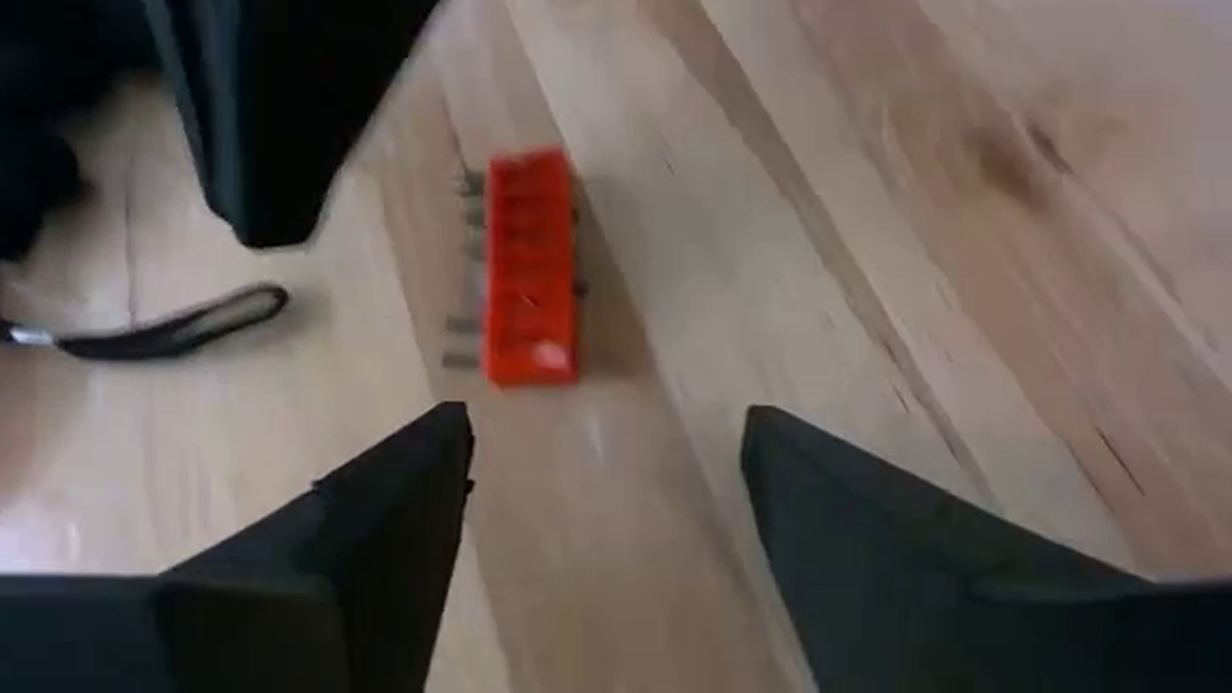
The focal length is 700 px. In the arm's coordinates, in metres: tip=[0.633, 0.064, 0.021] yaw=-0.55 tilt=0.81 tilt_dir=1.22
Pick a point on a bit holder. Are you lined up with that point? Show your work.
Bit holder: at (529, 271)
Going straight down, the gripper lands at: (628, 460)
Error right in the image: about -0.016 m
Error up in the image: about 0.036 m
Image right, in the arm's axes = (cos(yaw), sin(yaw)) = (cos(-0.55), sin(-0.55)) = (0.853, -0.523)
Image up, in the arm's axes = (-sin(yaw), cos(yaw)) = (0.523, 0.853)
Move = error right * image right + error up * image up = -0.016 * (0.853, -0.523) + 0.036 * (0.523, 0.853) = (0.005, 0.039) m
Target = tip + move = (0.633, 0.064) + (0.005, 0.039) = (0.638, 0.103) m
Length of the move = sqrt(0.005^2 + 0.039^2) = 0.039 m
Lined up (within 0.02 m)? 0.039 >= 0.02, so no
